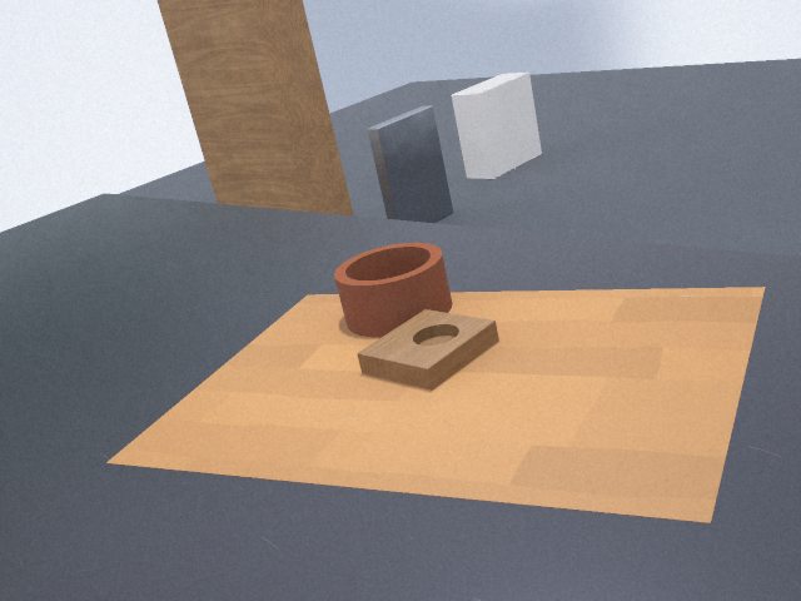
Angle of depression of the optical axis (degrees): 22
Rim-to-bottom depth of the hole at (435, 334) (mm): 10
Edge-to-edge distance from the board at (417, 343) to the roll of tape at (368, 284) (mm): 5
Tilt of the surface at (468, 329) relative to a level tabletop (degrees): 1
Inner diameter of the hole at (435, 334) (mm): 37
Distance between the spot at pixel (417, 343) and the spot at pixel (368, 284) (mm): 70
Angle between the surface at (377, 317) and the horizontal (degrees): 90
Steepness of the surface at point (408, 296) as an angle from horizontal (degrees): 90
